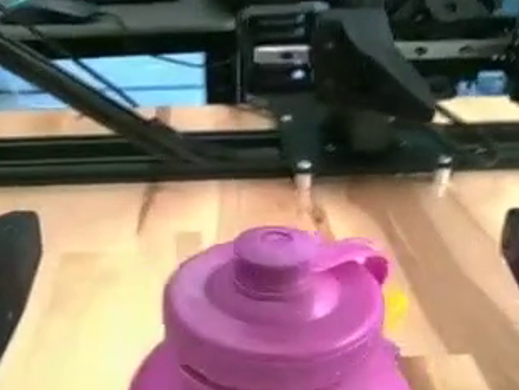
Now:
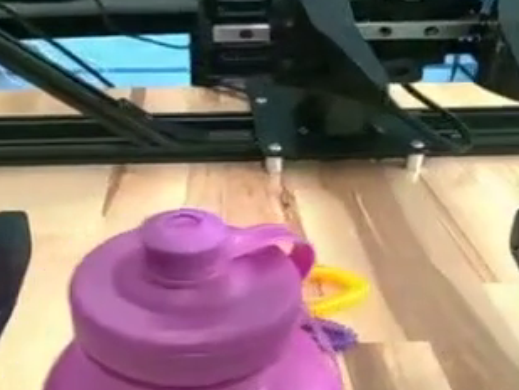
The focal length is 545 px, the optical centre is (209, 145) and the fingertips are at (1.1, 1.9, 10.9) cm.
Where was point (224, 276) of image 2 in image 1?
[312, 289]
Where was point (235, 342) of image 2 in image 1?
[324, 352]
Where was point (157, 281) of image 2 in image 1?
[249, 293]
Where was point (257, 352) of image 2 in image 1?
[344, 362]
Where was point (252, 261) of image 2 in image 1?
[335, 274]
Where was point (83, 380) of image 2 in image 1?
[171, 387]
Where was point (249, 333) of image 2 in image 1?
[337, 344]
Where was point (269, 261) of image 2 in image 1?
[350, 274]
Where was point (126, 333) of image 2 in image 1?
[220, 342]
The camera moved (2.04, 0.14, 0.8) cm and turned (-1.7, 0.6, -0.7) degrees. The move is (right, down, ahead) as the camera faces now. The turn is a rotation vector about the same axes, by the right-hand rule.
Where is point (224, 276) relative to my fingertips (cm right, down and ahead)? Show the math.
Same point in image 1: (312, 289)
Lens distortion: small
Without the rotation = (312, 289) rotated by (1.7, -0.6, 0.7) degrees = (304, 273)
Parallax in x = 304 − 224 = 80 px
Pixels from centre = 304 − 209 = 95 px
Depth = (focal length × move right − pixels from centre × move ahead) ÷ parallax = (545 × 2.04 − 95 × 0.8) ÷ 80 = (1111.8 − 76) ÷ 80 = 1035.8 ÷ 80 = 12.9 cm
Right of the camera = (x − centre x) × depth ÷ focal length = (224 − 209) × 12.9 ÷ 545 = 0.4 cm
Down from the camera = (y − centre y) × depth ÷ focal length = (276 − 145) × 12.9 ÷ 545 = 3.1 cm
From the fingertips = (right, down, depth) − fingertips = (0.4, 3.1, 12.9) − (1.1, 1.9, 10.9) = (-0.7, 1.2, 2.0) cm
Between the fingers? no
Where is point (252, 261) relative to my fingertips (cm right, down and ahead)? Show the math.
Same point in image 1: (335, 274)
Lens distortion: small
Without the rotation = (335, 274) rotated by (1.7, -0.6, 0.7) degrees = (327, 258)
Parallax in x = 327 − 252 = 75 px
Pixels from centre = 327 − 209 = 118 px
Depth = (focal length × move right − pixels from centre × move ahead) ÷ parallax = (545 × 2.04 − 118 × 0.8) ÷ 75 = (1111.8 − 94.4) ÷ 75 = 1017.4 ÷ 75 = 13.6 cm
Right of the camera = (x − centre x) × depth ÷ focal length = (252 − 209) × 13.6 ÷ 545 = 1.1 cm
Down from the camera = (y − centre y) × depth ÷ focal length = (261 − 145) × 13.6 ÷ 545 = 2.9 cm
From the fingertips = (right, down, depth) − fingertips = (1.1, 2.9, 13.6) − (1.1, 1.9, 10.9) = (0.0, 1.0, 2.7) cm
Between the fingers? no
